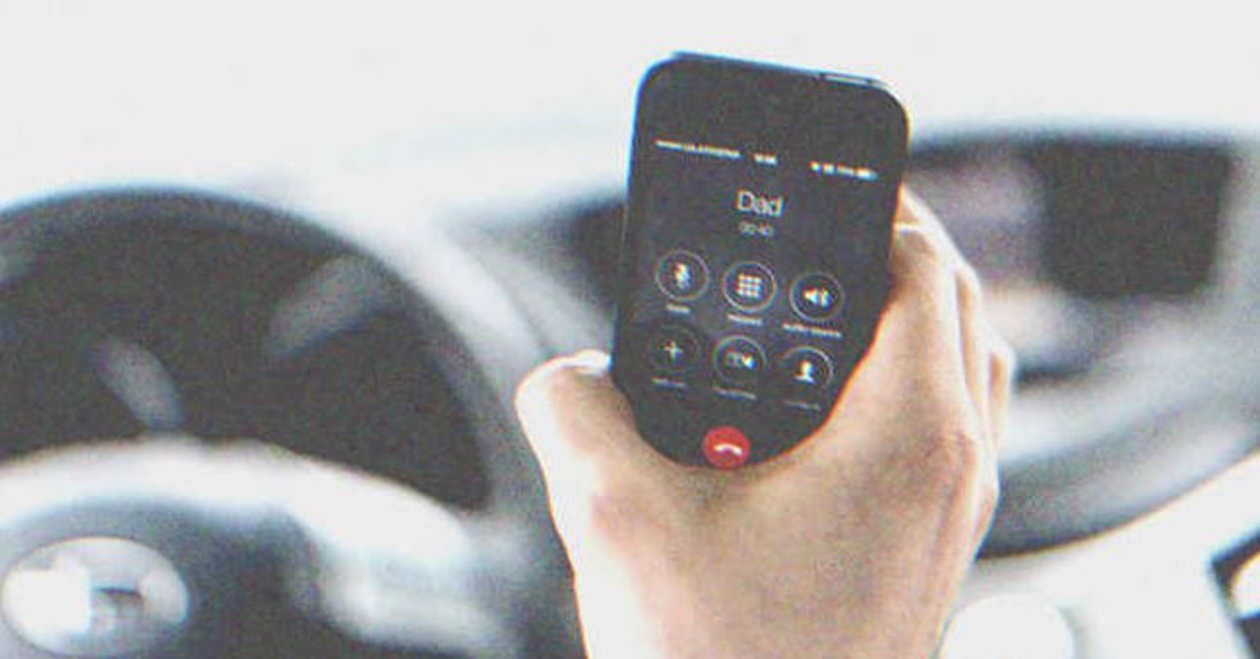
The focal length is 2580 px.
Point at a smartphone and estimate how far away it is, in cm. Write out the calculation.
Position in the image: (753, 252)
Edge pixels: (710, 466), (787, 70)
Span in pixels = √((787 - 710)² + (466 - 70)²) = 403 px
Real span ≈ 8.8 cm
Distance = focal length · real span / span in pixels = 2580 · 8.8 / 403 = 56.3 cm
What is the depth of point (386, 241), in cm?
66.3
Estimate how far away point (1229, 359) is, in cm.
73.6
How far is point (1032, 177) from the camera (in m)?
0.717
